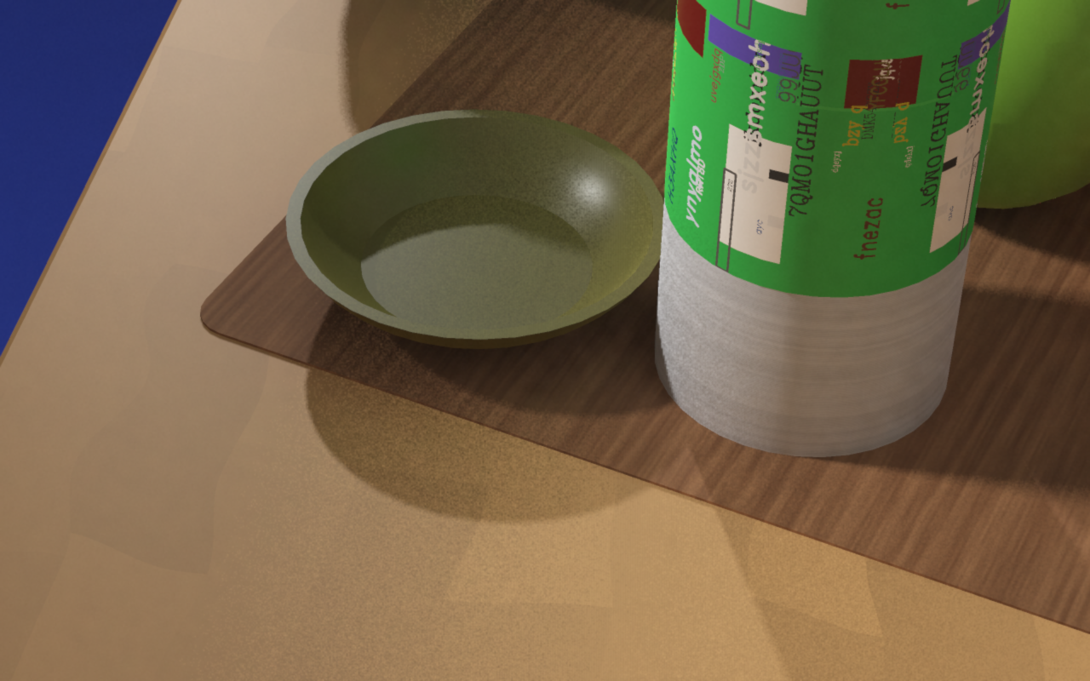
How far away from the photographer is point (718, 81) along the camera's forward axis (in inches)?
17.72

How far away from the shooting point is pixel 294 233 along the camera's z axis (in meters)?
0.52

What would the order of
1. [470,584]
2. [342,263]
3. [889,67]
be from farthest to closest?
[342,263] → [470,584] → [889,67]

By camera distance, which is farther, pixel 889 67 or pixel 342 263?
pixel 342 263

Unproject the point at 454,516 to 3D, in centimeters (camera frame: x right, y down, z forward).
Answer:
(-1.7, 3.3, 47.9)

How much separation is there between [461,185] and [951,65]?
142mm

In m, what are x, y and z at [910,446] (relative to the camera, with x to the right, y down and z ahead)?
(0.072, 0.021, 0.496)

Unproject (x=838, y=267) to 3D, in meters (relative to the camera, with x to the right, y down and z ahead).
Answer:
(0.054, -0.013, 0.463)

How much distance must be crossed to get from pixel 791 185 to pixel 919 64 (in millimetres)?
33

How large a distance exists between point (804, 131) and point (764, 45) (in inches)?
0.70

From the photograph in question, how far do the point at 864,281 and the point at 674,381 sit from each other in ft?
0.17

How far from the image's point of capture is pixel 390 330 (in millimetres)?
499

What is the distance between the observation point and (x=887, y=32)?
16.96 inches

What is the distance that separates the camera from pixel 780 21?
0.43 m

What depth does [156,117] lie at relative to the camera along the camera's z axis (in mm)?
578

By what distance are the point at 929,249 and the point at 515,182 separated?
0.12m

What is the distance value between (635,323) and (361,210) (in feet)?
0.21

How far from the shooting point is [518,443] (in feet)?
1.62

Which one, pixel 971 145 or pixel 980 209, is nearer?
pixel 971 145

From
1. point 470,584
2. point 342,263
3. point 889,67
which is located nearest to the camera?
point 889,67

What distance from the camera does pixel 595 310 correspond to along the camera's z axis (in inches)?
19.71

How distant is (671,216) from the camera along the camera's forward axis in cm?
48.3

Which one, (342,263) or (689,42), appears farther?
(342,263)
